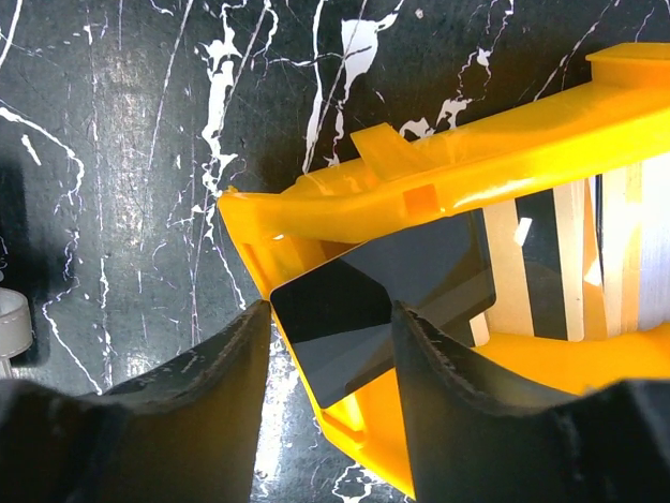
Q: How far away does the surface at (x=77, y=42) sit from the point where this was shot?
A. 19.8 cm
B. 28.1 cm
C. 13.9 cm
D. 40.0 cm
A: C
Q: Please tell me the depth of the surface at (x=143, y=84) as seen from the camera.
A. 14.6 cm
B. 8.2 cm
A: A
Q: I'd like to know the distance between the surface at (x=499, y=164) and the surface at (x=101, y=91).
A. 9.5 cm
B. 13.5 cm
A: B
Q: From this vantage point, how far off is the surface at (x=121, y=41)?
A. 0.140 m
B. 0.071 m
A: A
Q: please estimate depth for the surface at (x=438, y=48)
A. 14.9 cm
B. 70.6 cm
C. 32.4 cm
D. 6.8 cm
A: A
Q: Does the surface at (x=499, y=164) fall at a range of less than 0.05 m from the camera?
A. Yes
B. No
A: B
